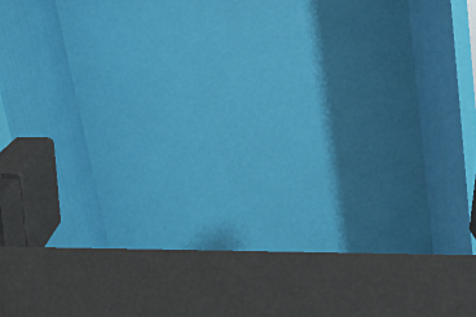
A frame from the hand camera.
Prompt: Say whether I should move up or down, in my camera's view, to point at the bin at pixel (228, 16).
Options: up | down
Response: up

Prompt: Give me the side offset to the bin, measured from the fingertips. A rough figure will do.
Response: Left 15 mm

Prompt: Give me the fingertip distance to the spot at pixel (176, 96).
Options: 65 mm | 122 mm
Response: 122 mm

Prompt: how far till the fingertips are even with the bin
Options: 59 mm | 118 mm
Response: 118 mm

